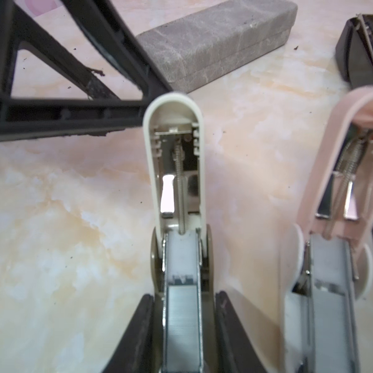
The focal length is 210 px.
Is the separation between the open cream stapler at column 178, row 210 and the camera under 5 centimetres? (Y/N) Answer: N
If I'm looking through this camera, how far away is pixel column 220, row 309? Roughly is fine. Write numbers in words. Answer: Seven centimetres
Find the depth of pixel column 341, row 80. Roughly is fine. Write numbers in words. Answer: Nineteen centimetres
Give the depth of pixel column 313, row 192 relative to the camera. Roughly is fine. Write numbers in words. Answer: Nine centimetres
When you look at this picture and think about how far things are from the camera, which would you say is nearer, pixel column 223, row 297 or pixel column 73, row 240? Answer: Pixel column 223, row 297
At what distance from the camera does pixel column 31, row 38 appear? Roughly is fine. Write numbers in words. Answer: Ten centimetres
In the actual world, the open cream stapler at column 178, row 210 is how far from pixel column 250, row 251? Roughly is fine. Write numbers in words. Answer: Five centimetres
